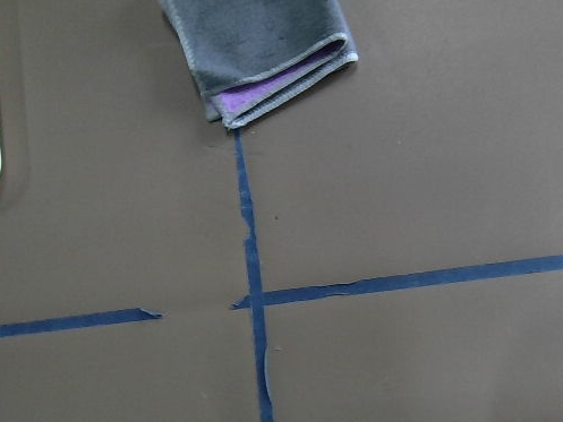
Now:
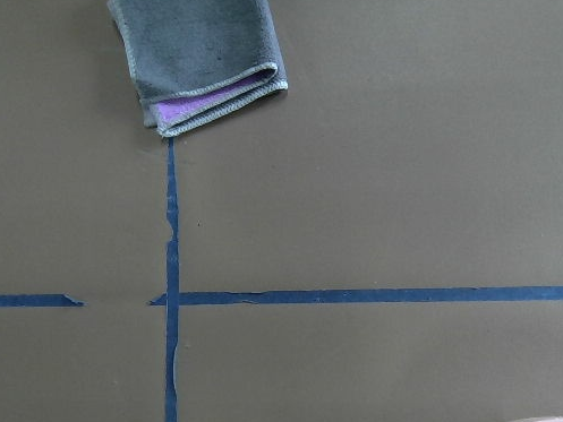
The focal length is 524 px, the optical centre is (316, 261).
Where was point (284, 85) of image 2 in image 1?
[354, 57]
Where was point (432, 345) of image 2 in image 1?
[550, 320]
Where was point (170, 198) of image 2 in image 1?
[243, 193]
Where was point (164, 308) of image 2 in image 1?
[249, 310]
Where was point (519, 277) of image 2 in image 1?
out of view
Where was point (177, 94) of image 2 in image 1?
[240, 81]
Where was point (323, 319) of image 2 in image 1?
[424, 304]
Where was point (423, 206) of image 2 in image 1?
[521, 169]
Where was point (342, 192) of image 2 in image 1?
[429, 165]
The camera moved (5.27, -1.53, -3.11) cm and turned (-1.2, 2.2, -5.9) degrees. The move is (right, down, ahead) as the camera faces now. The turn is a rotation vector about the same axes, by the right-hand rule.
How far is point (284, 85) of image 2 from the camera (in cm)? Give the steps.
In image 1: (354, 57)
Lens distortion: small
Without the rotation = (354, 57) rotated by (1.2, -2.2, 5.9) degrees = (356, 49)
Disparity in x = 356 - 284 = 72 px
Pixels from centre = 356 - 316 = 40 px
Depth = (focal length × move right - pixels from centre × move ahead) / disparity = (524 × 5.27 - 40 × (-3.11)) / 72 = (2761.48 - (-124.4)) / 72 = 2885.88 / 72 = 40.1 cm
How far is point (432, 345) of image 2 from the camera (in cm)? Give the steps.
In image 1: (550, 320)
Lens distortion: small
Without the rotation = (550, 320) rotated by (1.2, -2.2, 5.9) degrees = (519, 330)
Disparity in x = 519 - 432 = 87 px
Pixels from centre = 519 - 316 = 203 px
Depth = (focal length × move right - pixels from centre × move ahead) / disparity = (524 × 5.27 - 203 × (-3.11)) / 87 = (2761.48 - (-631.33)) / 87 = 3392.81 / 87 = 39.0 cm
